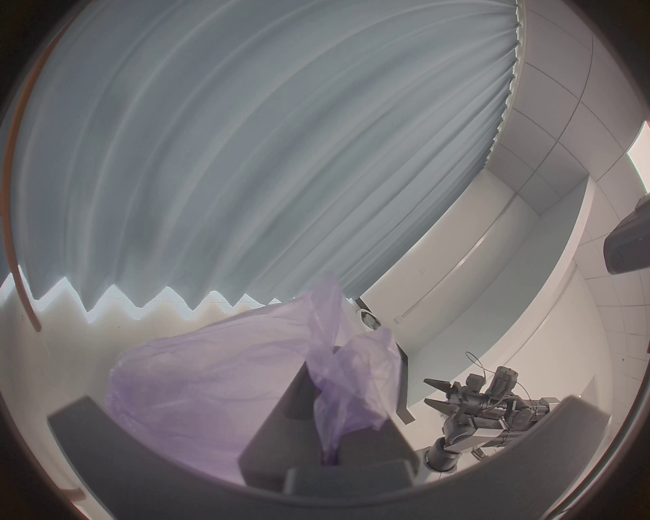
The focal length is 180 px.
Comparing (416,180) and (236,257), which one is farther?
(416,180)

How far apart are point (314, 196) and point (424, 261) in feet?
6.431

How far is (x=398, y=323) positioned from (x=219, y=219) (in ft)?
7.354

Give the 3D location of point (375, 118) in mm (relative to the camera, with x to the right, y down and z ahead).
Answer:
(191, -529, 527)

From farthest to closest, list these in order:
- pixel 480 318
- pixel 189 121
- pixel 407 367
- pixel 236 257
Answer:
1. pixel 407 367
2. pixel 480 318
3. pixel 236 257
4. pixel 189 121

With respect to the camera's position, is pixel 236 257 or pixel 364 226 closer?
pixel 236 257

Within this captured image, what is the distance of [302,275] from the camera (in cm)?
97.5

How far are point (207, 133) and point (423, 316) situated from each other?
2.449 metres

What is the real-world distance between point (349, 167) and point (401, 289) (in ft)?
6.270

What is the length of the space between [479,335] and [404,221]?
1.184 metres

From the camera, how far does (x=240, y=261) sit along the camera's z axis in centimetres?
68.7

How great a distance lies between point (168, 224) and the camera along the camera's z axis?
0.315 m

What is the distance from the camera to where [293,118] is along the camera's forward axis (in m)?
0.382

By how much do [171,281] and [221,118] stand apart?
1.885 feet

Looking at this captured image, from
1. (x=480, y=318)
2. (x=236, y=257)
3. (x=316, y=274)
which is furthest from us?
(x=480, y=318)

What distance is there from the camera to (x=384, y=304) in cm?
218.0

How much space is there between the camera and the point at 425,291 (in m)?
2.010

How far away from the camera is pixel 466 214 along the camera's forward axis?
6.163 feet

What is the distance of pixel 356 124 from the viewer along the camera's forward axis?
0.416 meters

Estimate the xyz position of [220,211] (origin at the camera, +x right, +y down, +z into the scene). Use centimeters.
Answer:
(-30.9, -14.5, 46.6)

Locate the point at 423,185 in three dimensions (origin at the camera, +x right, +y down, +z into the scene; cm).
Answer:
(66.2, -50.5, 102.3)

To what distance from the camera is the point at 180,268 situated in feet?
1.677

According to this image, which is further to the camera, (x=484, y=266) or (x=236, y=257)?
(x=484, y=266)
